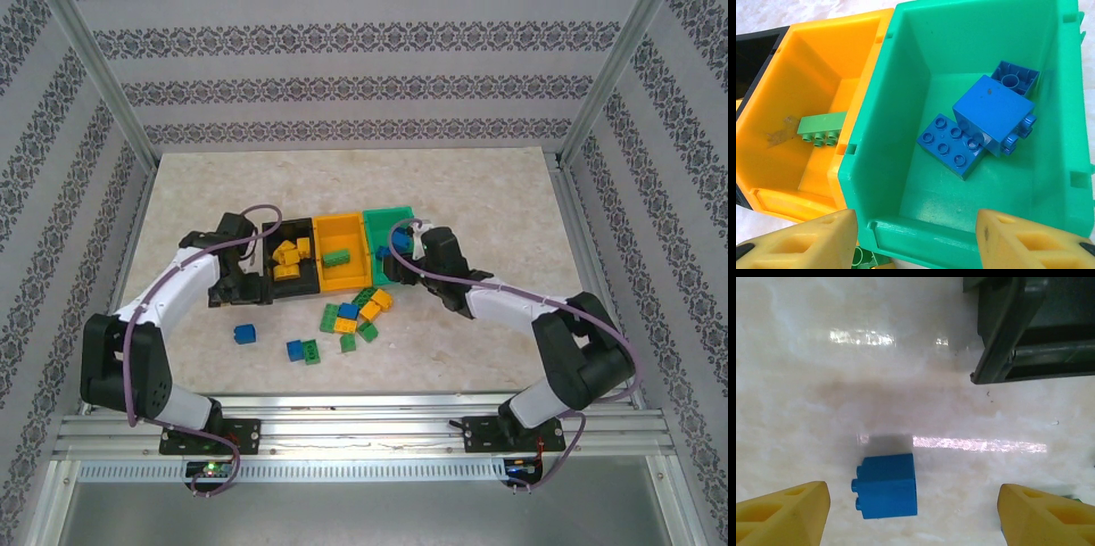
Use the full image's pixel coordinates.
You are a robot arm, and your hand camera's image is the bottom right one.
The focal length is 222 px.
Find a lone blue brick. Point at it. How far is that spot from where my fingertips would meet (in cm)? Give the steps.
Where the fingertips would meet: pixel (913, 493), depth ≈ 9.4 cm
Lone blue brick: pixel (887, 485), depth ≈ 14.4 cm
Forward = object depth - fingertip depth = 14.4 - 9.4 = 5.0 cm
Right of the fingertips ≈ -1.7 cm
Down from the fingertips ≈ 1.3 cm
Distance = √(forward² + right² + down²) = √(5.0² + (-1.7)² + 1.3²) = 5.4 cm
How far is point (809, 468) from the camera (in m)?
0.175
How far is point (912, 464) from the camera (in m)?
0.159
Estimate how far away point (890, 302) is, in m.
0.134
